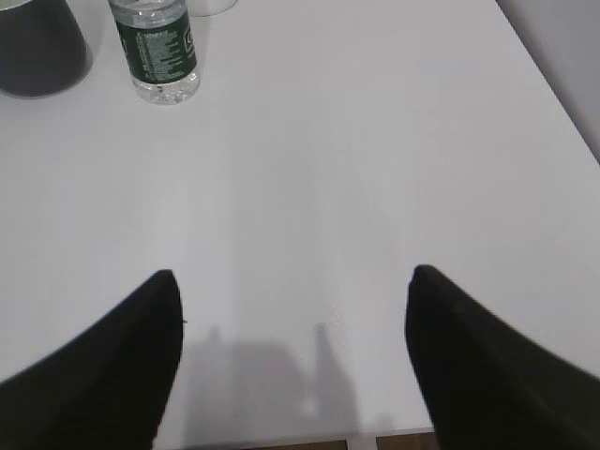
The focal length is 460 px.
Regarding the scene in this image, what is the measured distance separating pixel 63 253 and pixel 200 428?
0.15 m

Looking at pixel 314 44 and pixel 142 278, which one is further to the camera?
pixel 314 44

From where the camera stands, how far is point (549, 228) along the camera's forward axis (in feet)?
1.05

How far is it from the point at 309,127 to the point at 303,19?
15.2cm

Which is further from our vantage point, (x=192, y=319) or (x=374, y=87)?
(x=374, y=87)

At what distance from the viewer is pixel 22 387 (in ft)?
0.23

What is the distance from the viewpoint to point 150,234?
31.5 centimetres

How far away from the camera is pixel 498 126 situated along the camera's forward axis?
374mm

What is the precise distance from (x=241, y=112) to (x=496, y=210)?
0.21 metres

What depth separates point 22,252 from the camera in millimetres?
307

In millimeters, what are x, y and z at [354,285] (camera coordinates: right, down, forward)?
(34, 50, 294)

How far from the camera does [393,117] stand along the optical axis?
380mm

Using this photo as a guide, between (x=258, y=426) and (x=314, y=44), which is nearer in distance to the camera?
(x=258, y=426)

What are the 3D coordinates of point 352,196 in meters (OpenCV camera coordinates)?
(0.037, -0.008, 0.334)

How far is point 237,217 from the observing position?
0.32 metres

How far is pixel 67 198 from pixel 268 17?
0.26 meters

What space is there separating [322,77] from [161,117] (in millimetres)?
143

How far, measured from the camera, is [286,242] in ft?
1.02

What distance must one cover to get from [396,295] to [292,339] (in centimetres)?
7.0

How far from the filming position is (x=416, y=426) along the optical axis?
0.25 m

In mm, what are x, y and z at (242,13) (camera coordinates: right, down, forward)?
(-60, -196, 468)
